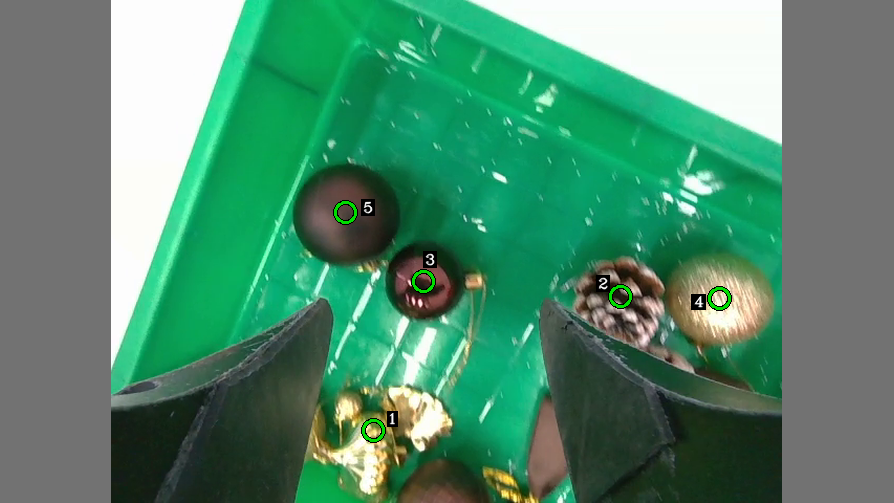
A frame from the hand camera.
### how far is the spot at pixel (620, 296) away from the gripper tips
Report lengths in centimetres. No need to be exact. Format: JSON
{"answer_cm": 8}

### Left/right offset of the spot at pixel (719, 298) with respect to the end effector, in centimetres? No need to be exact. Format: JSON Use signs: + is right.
{"right_cm": 11}

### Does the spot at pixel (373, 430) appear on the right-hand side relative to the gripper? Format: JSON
{"answer": false}

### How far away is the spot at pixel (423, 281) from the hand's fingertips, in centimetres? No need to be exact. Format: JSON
{"answer_cm": 3}

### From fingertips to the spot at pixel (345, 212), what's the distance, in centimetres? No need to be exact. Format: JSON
{"answer_cm": 6}

